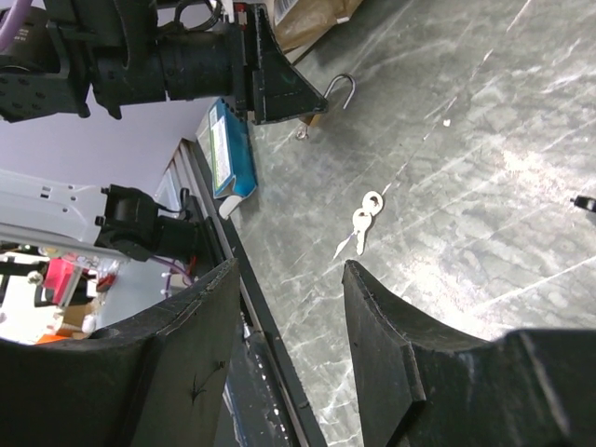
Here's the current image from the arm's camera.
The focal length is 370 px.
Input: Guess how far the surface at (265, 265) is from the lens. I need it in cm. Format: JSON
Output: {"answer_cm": 43.0}
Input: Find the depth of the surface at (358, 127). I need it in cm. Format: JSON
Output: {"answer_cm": 36.7}
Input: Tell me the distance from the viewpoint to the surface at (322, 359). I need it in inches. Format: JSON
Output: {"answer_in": 12.8}
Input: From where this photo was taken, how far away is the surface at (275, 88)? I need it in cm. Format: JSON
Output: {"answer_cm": 34.4}
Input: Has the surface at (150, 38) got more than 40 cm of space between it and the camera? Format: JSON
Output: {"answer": false}
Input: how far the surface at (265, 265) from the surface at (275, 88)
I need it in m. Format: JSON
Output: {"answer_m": 0.198}
